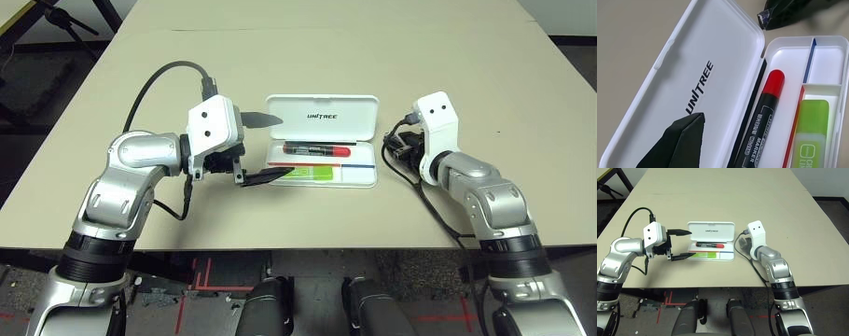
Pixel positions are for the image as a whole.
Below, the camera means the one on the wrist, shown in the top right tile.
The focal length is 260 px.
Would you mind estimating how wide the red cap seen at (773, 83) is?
1.6 cm.
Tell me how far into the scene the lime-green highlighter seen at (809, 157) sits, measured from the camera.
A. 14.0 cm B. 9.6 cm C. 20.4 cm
C.
